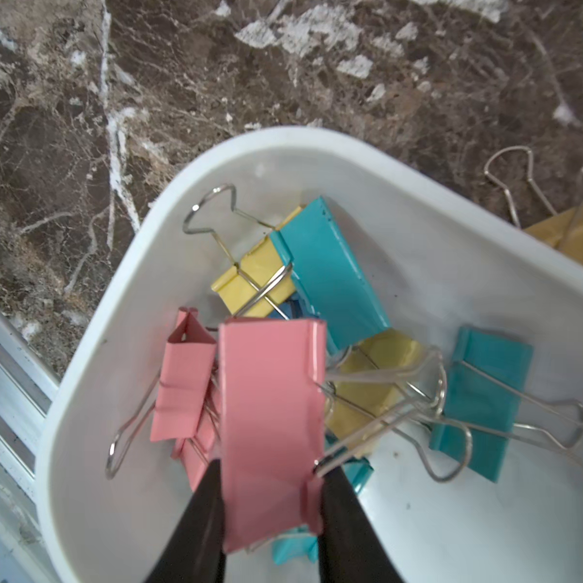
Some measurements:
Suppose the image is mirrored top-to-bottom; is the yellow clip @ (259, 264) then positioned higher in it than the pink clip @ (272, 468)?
no

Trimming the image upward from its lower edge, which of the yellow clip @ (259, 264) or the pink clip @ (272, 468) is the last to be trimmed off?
the yellow clip

